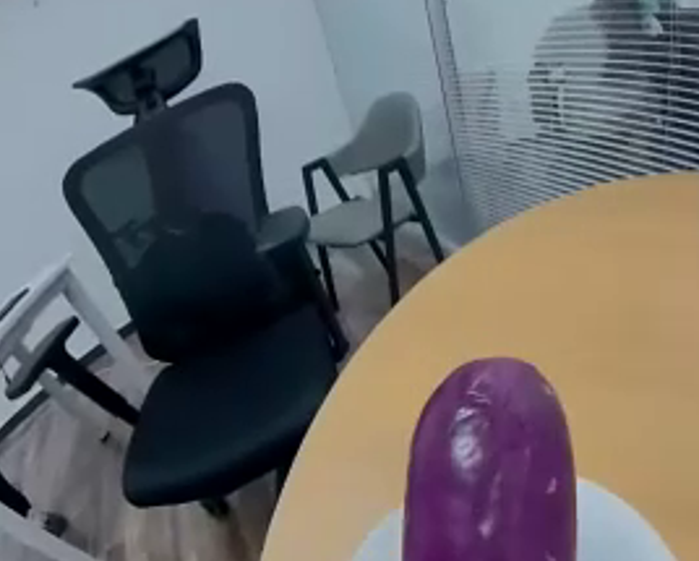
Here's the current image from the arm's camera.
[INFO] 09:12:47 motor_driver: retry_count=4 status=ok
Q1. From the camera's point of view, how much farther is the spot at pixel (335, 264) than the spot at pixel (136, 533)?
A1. 117.7 cm

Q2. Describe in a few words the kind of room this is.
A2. An office or meeting room

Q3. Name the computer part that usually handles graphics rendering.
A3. The graphics card (GPU)

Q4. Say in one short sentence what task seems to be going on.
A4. An eggplant seems to be being picked up from or placed on a white plate.

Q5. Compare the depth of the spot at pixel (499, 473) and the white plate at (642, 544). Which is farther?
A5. the white plate at (642, 544)

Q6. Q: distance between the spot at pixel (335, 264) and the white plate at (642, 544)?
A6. 235.0 cm

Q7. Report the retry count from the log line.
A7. The retry count is 4.

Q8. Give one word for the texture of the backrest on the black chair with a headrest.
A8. Mesh

